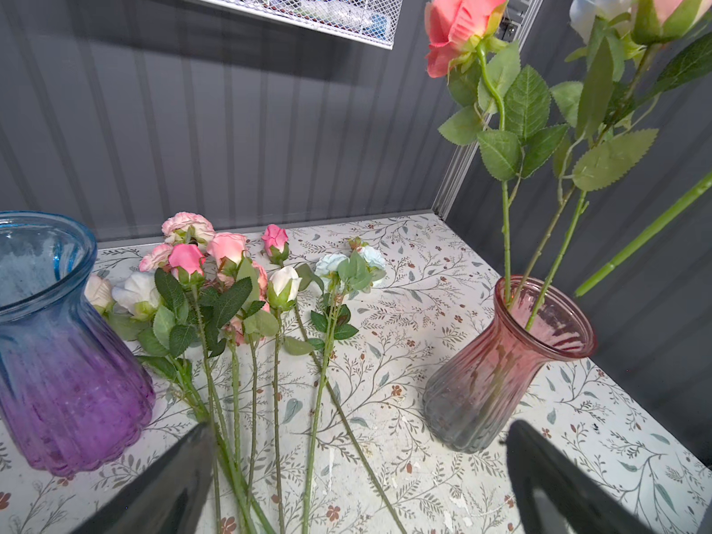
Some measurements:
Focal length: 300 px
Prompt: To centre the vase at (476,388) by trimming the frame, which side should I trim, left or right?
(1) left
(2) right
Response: (1)

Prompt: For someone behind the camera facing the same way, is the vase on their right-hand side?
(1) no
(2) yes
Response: (2)

